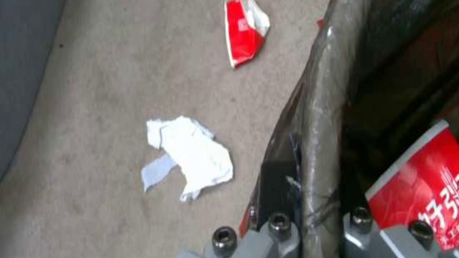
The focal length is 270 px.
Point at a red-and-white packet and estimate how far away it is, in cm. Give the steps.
Pixel: (247, 21)
Edge pixels: (225, 27), (270, 24)
Span in pixels = √((270 − 225)² + (27 − 24)²) = 45 px
Actual span ≈ 10.5 cm
Distance = focal length × actual span ÷ span in pixels = 270 × 10.5 ÷ 45 = 63.0 cm
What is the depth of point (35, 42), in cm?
70.9
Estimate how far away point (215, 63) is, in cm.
64.1
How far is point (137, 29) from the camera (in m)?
0.74
